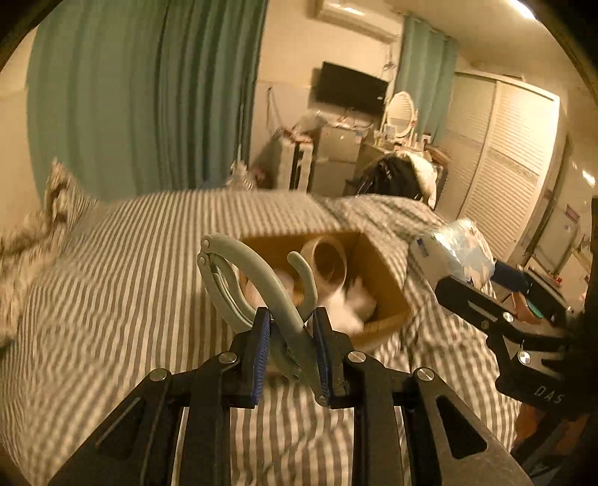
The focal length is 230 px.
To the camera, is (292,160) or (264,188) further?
(264,188)

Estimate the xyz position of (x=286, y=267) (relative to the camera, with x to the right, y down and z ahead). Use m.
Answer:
(-0.007, 0.020, 0.400)

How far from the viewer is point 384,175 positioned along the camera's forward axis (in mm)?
1278

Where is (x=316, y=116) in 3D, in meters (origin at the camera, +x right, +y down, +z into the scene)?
(0.242, -1.294, 1.840)

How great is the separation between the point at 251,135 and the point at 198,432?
2.263 metres

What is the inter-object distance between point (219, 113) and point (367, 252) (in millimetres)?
2065

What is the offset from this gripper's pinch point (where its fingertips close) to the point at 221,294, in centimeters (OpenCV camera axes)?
(-4.3, -1.1, 1.0)

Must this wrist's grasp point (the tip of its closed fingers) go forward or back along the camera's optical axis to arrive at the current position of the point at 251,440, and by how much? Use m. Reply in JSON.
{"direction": "forward", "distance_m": 0.088}

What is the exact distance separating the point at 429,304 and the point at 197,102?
223.6 cm

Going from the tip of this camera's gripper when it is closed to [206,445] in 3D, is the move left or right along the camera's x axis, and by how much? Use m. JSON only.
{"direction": "left", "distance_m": 0.021}

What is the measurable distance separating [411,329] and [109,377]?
0.512 metres

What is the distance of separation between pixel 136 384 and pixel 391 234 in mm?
653

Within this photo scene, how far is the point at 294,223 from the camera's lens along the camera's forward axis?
0.572 metres

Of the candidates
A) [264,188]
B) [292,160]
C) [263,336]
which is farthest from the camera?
[264,188]

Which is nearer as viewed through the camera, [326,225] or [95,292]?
[95,292]

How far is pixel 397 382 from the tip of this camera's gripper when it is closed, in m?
0.074

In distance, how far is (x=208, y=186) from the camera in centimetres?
209.0

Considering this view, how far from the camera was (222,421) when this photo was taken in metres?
0.052

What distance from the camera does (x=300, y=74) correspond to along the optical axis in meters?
1.629

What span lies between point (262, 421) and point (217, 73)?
2314 millimetres

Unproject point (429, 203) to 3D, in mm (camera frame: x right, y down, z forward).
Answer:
(857, -322, 1209)

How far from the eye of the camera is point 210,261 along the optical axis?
0.139 metres

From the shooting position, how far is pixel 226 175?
213.3 centimetres

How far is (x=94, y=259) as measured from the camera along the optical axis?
0.382 m

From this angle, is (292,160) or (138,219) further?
(292,160)

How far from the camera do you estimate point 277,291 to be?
11.5 centimetres

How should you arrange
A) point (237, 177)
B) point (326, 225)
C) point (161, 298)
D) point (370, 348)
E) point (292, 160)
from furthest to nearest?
point (292, 160)
point (237, 177)
point (326, 225)
point (161, 298)
point (370, 348)
